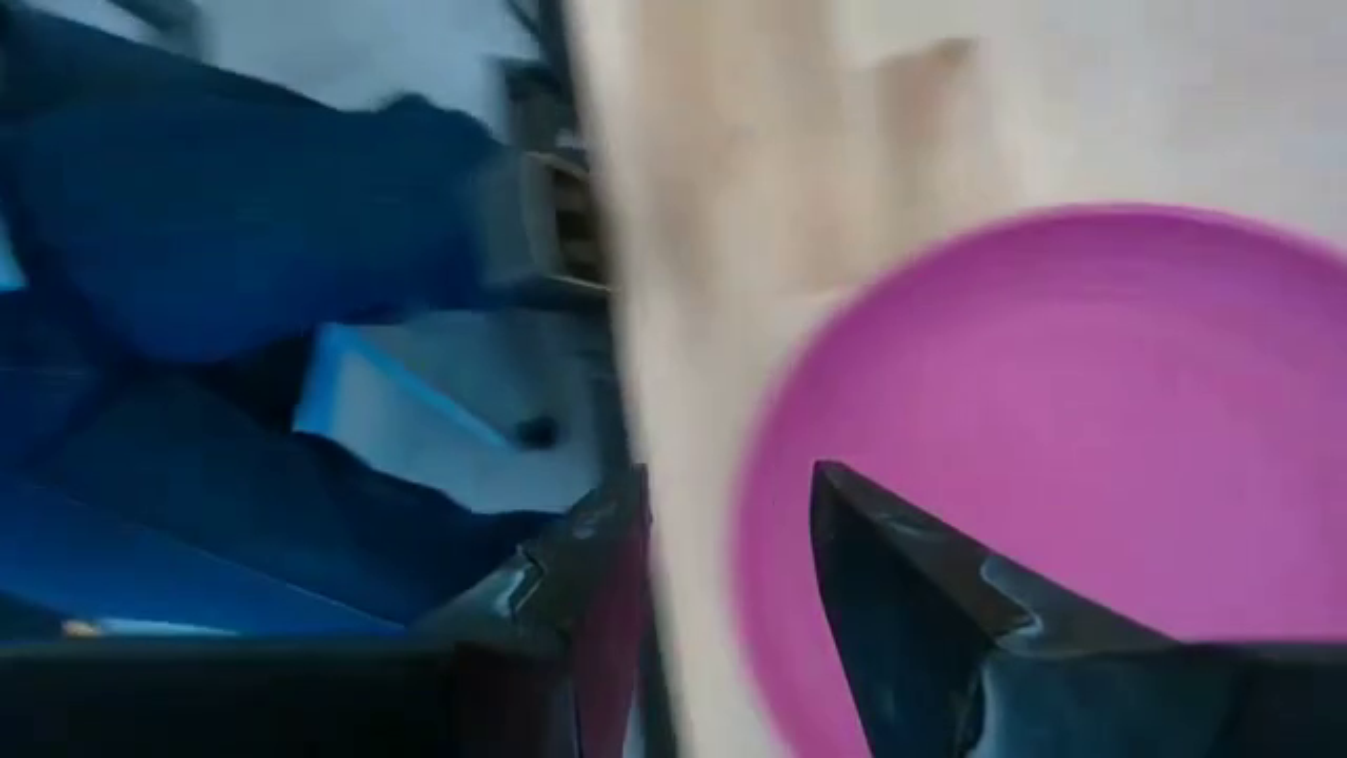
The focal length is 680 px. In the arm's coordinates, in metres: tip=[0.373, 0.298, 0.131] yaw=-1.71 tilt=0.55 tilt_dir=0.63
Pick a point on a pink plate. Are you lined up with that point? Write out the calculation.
Pink plate: at (1078, 382)
Going straight down, the gripper lands at: (847, 441)
Gap right in the picture: about 0.067 m
Gap up in the picture: about 0.018 m
Picture right, in the arm's axes = (cos(yaw), sin(yaw)) = (cos(-1.71), sin(-1.71)) = (-0.139, -0.990)
Picture up, in the arm's axes = (-sin(yaw), cos(yaw)) = (0.990, -0.139)
Move = gap right * picture right + gap up * picture up = 0.067 * (-0.139, -0.990) + 0.018 * (0.990, -0.139) = (0.009, -0.069) m
New position = tip + move = (0.373, 0.298) + (0.009, -0.069) = (0.382, 0.229) m
Distance to move = sqrt(0.009^2 + (-0.069)^2) = 0.070 m
Lined up (within 0.02 m)? 0.070 >= 0.02, so no
